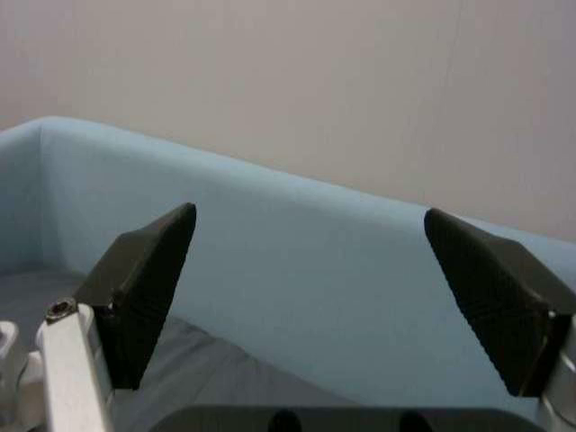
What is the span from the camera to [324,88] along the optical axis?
2.533 ft

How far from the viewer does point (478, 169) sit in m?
0.704

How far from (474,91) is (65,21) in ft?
3.939

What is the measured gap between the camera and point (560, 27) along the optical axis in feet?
2.026

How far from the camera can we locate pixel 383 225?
0.683 metres

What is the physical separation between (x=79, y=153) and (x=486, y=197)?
45.10 inches

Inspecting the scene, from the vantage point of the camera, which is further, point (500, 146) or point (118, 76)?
point (118, 76)

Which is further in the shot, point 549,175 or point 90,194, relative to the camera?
point 90,194

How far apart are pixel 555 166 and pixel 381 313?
0.468m

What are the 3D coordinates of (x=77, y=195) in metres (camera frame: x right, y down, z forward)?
(-0.659, -0.053, 0.918)

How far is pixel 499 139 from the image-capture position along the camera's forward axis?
681 mm

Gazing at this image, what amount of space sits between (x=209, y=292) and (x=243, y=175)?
0.277 meters

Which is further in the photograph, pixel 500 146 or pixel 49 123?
pixel 49 123

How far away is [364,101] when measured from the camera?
751 millimetres

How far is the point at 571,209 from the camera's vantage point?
664 millimetres

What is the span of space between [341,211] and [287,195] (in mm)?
140

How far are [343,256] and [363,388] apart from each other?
264mm

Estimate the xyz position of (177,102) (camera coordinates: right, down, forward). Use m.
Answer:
(-0.327, -0.264, 0.882)

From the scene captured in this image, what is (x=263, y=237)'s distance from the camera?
77.8 cm

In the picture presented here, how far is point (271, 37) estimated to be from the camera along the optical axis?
781mm

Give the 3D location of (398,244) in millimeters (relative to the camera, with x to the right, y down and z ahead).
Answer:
(261, 46, 674)
